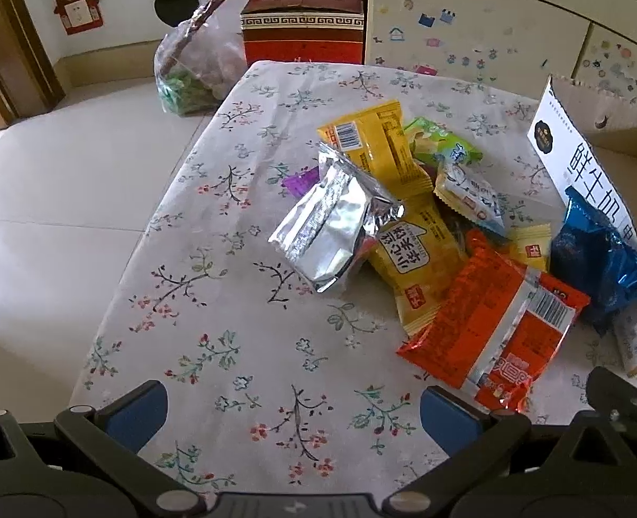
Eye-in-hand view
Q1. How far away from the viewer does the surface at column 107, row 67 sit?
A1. In camera coordinates, the surface at column 107, row 67 has a depth of 97.3 cm.

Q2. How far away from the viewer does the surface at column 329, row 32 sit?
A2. In camera coordinates, the surface at column 329, row 32 has a depth of 58.7 cm.

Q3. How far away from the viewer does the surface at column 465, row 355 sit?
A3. In camera coordinates, the surface at column 465, row 355 has a depth of 21.2 cm.

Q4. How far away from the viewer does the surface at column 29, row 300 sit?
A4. In camera coordinates, the surface at column 29, row 300 has a depth of 59.7 cm.

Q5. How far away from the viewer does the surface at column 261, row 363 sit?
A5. In camera coordinates, the surface at column 261, row 363 has a depth of 24.1 cm.

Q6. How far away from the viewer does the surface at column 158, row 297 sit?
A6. In camera coordinates, the surface at column 158, row 297 has a depth of 27.0 cm.

